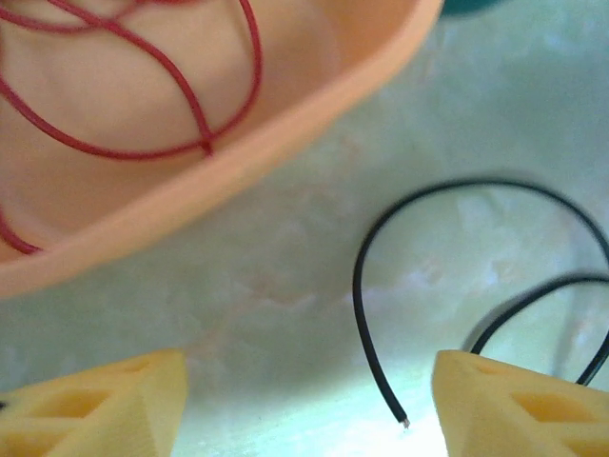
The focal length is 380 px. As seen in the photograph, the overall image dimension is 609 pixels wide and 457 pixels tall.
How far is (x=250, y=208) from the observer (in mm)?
142

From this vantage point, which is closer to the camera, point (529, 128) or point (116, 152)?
point (116, 152)

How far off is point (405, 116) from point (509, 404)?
11.6 centimetres

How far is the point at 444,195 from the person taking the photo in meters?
0.150

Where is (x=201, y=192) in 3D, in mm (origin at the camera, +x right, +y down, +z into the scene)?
(-21, -7, 75)

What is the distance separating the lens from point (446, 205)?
0.150 m

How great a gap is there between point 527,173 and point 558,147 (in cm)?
2.0

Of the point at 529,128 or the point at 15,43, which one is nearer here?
the point at 15,43

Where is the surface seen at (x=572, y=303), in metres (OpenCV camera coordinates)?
(0.109, 0.030, 0.150)

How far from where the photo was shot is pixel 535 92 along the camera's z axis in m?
0.161

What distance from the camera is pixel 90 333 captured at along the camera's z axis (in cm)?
13.0

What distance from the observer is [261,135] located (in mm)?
76

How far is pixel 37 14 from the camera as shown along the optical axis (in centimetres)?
13.6

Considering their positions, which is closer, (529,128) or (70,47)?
(70,47)

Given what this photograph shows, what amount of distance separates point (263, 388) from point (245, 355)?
13 mm

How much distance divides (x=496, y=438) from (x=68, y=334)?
133 mm

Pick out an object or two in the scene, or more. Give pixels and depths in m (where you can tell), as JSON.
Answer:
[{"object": "black cable", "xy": [357, 283]}, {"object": "orange tray", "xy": [285, 133], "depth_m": 0.078}, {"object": "red cable", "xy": [143, 155]}]

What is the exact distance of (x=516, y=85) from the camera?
160 mm
